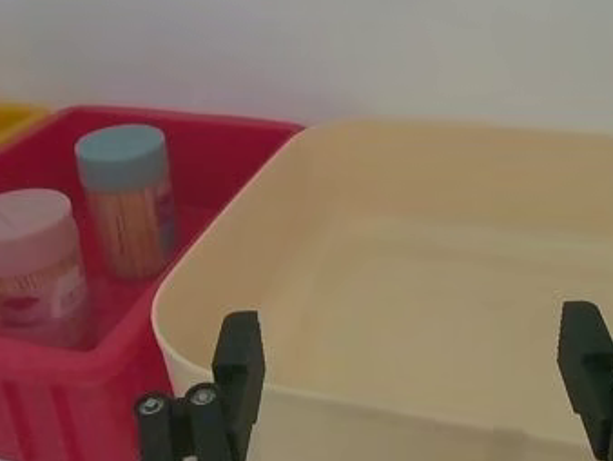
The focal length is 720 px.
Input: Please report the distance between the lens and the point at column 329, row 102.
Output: 46.3 cm.
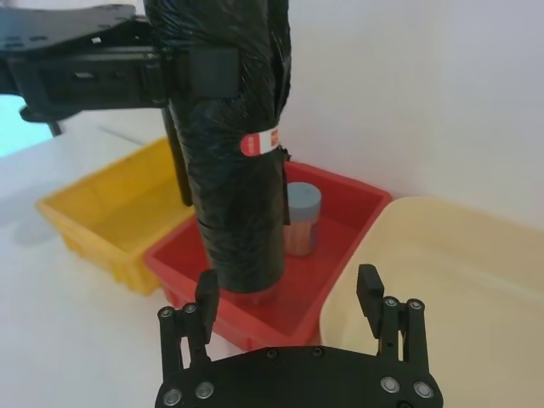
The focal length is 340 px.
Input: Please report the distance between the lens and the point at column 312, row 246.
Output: 40.6 cm.
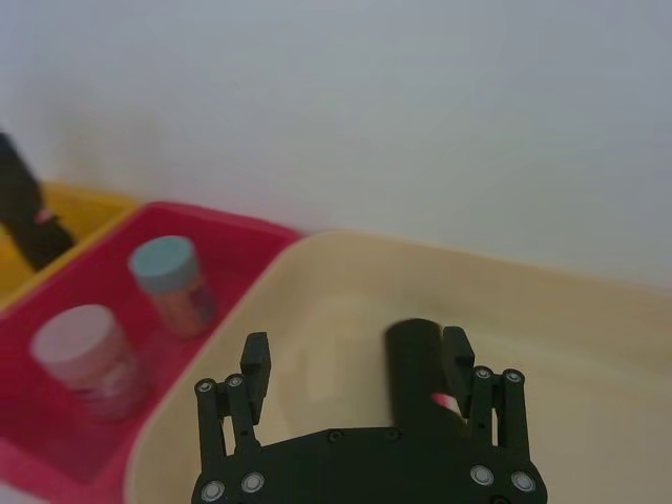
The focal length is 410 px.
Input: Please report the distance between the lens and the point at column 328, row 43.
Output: 25.2 cm.
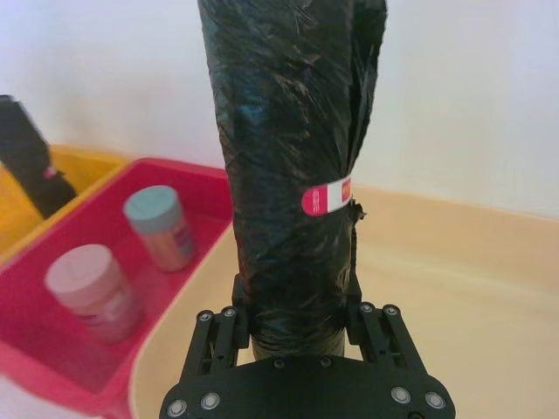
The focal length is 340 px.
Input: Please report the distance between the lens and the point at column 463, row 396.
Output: 24.9 cm.
